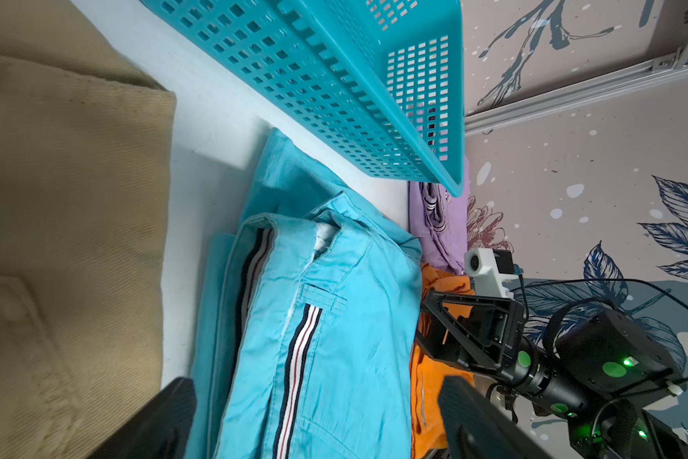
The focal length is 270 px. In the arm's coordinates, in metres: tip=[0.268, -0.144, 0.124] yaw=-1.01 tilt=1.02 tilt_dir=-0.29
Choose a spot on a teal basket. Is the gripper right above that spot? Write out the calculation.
Teal basket: at (357, 65)
Where the gripper would land: (180, 337)
Gap right in the picture: about 0.035 m
Gap up in the picture: about 0.138 m
Picture right, in the arm's axes = (cos(yaw), sin(yaw)) = (cos(-1.01), sin(-1.01)) = (0.532, -0.847)
Picture up, in the arm's axes = (-sin(yaw), cos(yaw)) = (0.847, 0.532)
Move = gap right * picture right + gap up * picture up = 0.035 * (0.532, -0.847) + 0.138 * (0.847, 0.532) = (0.136, 0.044) m
New position = tip + move = (0.268, -0.144) + (0.136, 0.044) = (0.404, -0.100) m
Length of the move = sqrt(0.136^2 + 0.044^2) = 0.143 m
Lined up (within 0.02 m)? 0.143 >= 0.02, so no
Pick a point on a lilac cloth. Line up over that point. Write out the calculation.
Lilac cloth: at (437, 210)
Where the gripper would land: (180, 337)
Gap right in the picture: about 0.406 m
Gap up in the picture: about 0.133 m
Picture right, in the arm's axes = (cos(yaw), sin(yaw)) = (cos(-1.01), sin(-1.01)) = (0.532, -0.847)
Picture up, in the arm's axes = (-sin(yaw), cos(yaw)) = (0.847, 0.532)
Move = gap right * picture right + gap up * picture up = 0.406 * (0.532, -0.847) + 0.133 * (0.847, 0.532) = (0.329, -0.273) m
New position = tip + move = (0.268, -0.144) + (0.329, -0.273) = (0.597, -0.417) m
Length of the move = sqrt(0.329^2 + (-0.273)^2) = 0.428 m
Already lined up (within 0.02 m)? 0.428 >= 0.02, so no
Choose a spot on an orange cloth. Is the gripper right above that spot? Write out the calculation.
Orange cloth: at (429, 372)
Where the gripper would land: (180, 337)
Gap right in the picture: about 0.315 m
Gap up in the picture: about -0.091 m
Picture right, in the arm's axes = (cos(yaw), sin(yaw)) = (cos(-1.01), sin(-1.01)) = (0.532, -0.847)
Picture up, in the arm's axes = (-sin(yaw), cos(yaw)) = (0.847, 0.532)
Move = gap right * picture right + gap up * picture up = 0.315 * (0.532, -0.847) + (-0.091) * (0.847, 0.532) = (0.091, -0.315) m
New position = tip + move = (0.268, -0.144) + (0.091, -0.315) = (0.359, -0.459) m
Length of the move = sqrt(0.091^2 + (-0.315)^2) = 0.328 m
Lined up (within 0.02 m)? 0.328 >= 0.02, so no
